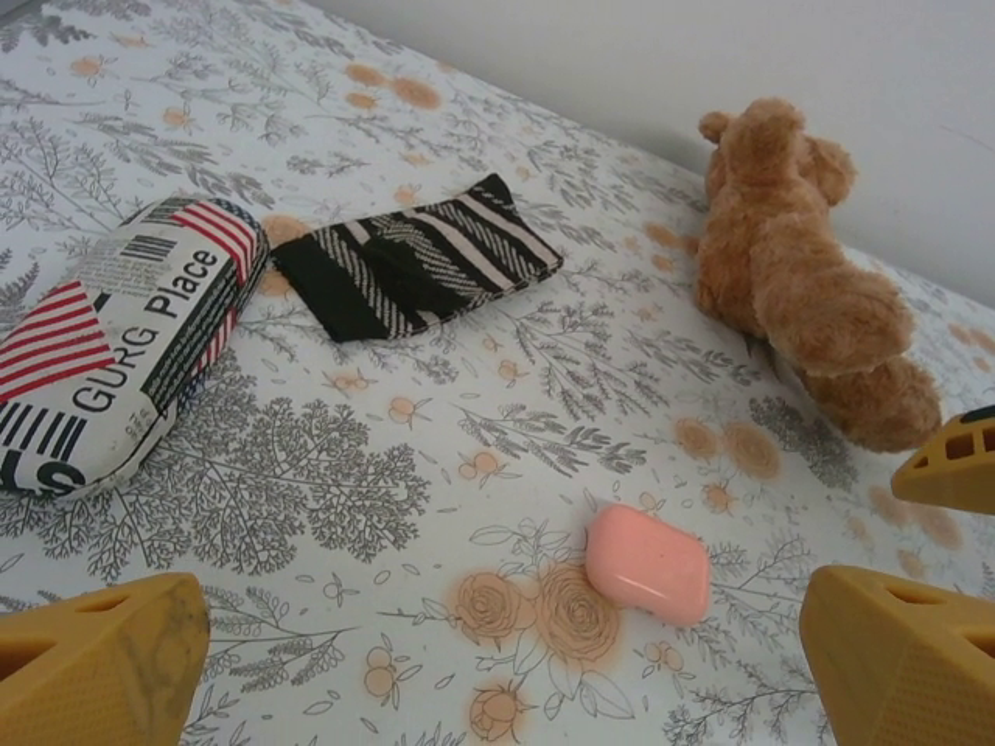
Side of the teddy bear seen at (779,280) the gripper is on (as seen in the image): left
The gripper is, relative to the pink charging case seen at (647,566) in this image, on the left.
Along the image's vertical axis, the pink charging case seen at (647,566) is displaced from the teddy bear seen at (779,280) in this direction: down.
